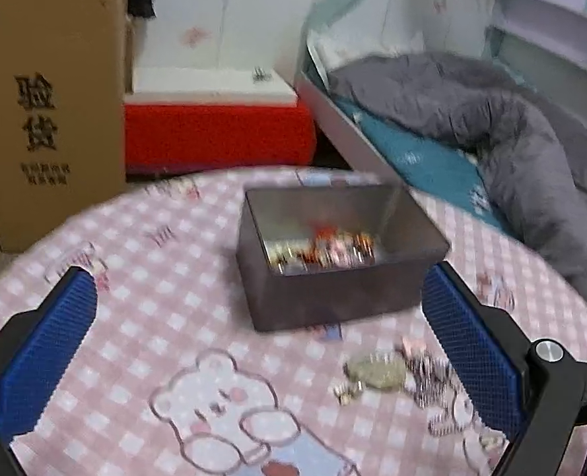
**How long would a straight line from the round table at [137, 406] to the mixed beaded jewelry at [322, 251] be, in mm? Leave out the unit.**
199

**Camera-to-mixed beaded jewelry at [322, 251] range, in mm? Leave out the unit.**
354

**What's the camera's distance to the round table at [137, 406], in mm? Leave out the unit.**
225

